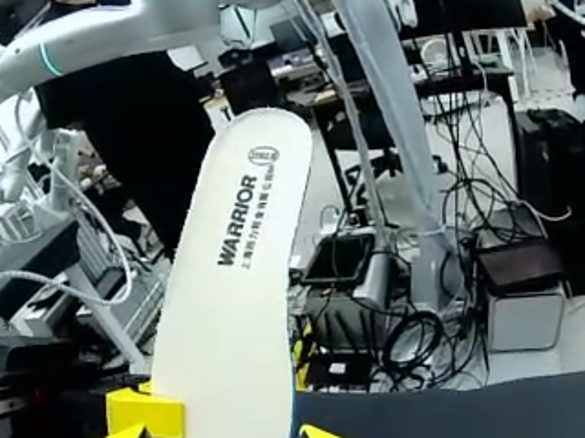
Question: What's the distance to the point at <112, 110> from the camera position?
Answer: about 103.7 cm

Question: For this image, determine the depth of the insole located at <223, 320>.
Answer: about 17.7 cm

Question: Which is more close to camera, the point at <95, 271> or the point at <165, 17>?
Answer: the point at <165, 17>

